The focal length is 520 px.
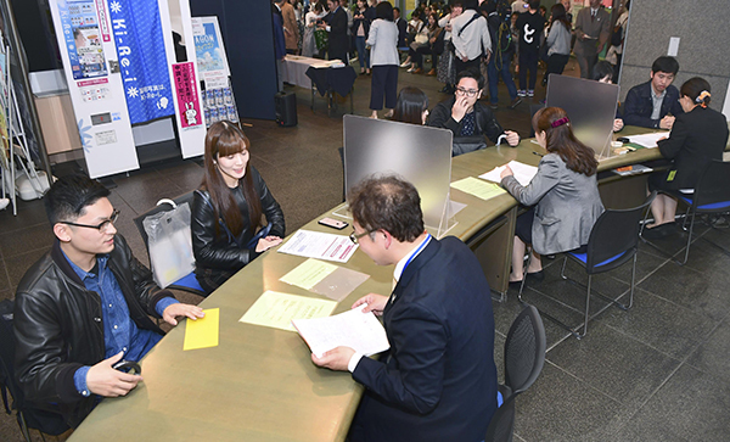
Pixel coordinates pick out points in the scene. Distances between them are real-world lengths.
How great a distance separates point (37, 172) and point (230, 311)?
14.1 ft

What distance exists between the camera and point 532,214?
3490mm

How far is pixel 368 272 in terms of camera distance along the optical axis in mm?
2305

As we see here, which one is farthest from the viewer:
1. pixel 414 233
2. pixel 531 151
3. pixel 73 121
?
pixel 73 121

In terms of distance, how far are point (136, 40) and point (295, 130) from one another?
2.59 m

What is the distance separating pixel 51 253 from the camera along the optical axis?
70.9 inches

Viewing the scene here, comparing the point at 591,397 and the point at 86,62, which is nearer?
the point at 591,397

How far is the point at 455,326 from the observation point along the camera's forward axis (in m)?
1.48

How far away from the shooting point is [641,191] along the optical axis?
4.37 meters

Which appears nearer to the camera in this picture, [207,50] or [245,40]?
[207,50]

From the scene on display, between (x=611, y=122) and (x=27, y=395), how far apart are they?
11.7 ft

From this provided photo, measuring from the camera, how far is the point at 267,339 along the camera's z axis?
1.86 metres

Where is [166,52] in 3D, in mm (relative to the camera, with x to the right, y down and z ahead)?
(-2064, -1742, 5391)

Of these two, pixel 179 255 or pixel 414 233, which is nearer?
pixel 414 233

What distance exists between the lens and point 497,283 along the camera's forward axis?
347cm

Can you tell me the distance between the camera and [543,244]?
10.4 ft

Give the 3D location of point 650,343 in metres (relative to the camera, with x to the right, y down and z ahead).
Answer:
(1.66, 0.71, 3.02)

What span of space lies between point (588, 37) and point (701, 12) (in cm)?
312

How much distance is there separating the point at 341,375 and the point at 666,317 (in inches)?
98.8

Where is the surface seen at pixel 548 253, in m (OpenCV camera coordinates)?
(1.11, 0.20, 3.16)

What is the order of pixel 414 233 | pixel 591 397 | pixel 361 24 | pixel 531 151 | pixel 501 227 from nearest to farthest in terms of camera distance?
pixel 414 233, pixel 591 397, pixel 501 227, pixel 531 151, pixel 361 24

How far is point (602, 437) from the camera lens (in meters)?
2.39

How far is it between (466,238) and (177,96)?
13.7 feet
